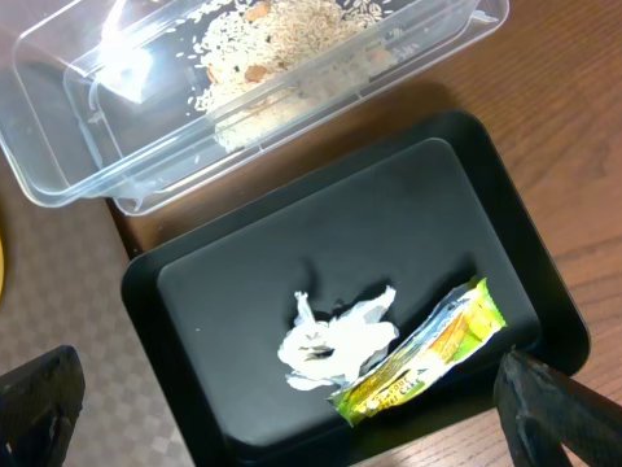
measured depth of the tissue @ (334,340):
298 mm
real distance the spot at (467,435) to the spot at (572,315):
112 mm
measured depth of the black tray @ (211,311):
321 mm
the spot at (53,117)–the black tray @ (211,311) distance:
180 mm
the spot at (55,385) distance to camera:
82 mm
extra depth of the spot at (27,359) over the spot at (69,175):
80 mm
the spot at (467,435) camera distance:
310 mm
